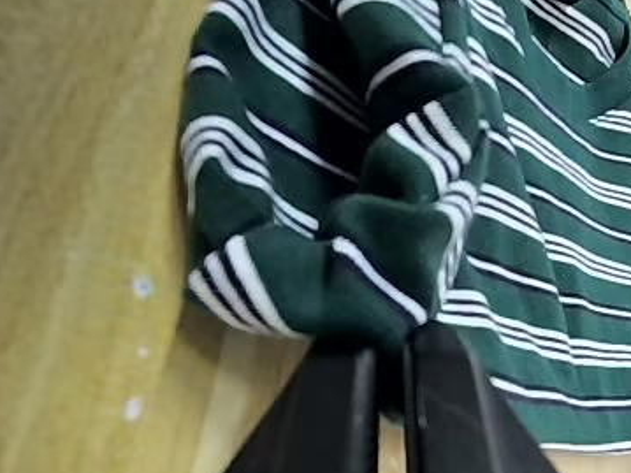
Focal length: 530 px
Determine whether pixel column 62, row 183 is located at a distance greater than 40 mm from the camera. yes
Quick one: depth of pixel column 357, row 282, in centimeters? 8.6 cm
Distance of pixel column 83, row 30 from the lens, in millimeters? 102 mm
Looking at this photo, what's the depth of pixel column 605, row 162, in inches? 9.2 in
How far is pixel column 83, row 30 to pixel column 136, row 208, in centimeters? 3.3 cm
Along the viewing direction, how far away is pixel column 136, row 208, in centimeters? 9.9 cm
